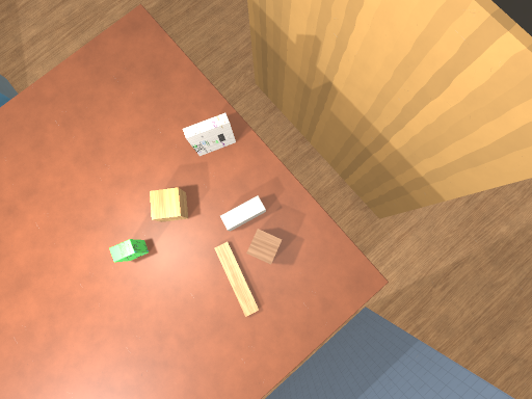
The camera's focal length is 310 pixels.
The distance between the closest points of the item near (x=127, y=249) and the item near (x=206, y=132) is 9.2 in.
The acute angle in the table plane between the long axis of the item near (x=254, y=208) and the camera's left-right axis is 29°.
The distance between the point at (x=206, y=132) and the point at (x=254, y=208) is 7.4 in.
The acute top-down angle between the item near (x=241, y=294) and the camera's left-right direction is 64°.
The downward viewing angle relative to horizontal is 81°.
